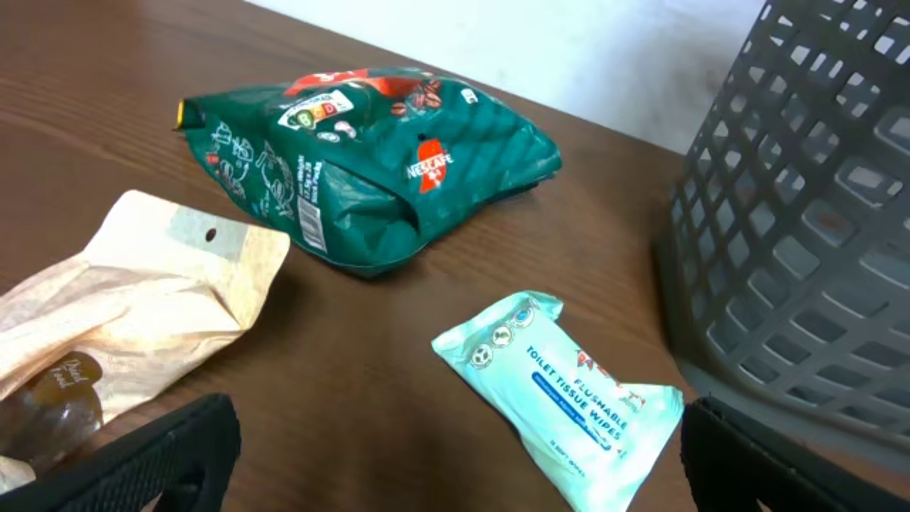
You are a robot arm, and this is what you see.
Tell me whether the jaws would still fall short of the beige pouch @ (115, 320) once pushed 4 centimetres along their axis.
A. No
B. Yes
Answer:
B
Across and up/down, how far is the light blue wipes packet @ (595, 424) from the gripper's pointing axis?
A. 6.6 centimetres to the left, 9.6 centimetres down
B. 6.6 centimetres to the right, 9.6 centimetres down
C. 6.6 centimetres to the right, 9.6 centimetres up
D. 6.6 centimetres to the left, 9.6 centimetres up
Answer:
B
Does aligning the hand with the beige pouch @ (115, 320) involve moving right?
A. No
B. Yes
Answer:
A
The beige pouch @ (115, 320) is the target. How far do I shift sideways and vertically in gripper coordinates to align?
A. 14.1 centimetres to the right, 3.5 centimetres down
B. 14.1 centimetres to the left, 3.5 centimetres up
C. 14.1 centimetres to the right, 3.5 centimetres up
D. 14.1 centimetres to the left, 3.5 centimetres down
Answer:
D
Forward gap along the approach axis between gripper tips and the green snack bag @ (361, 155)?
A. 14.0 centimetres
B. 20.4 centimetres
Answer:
B
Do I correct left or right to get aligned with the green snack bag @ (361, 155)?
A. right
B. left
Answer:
B
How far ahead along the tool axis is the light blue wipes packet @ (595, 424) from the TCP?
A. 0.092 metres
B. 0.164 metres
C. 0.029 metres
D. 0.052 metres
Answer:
A
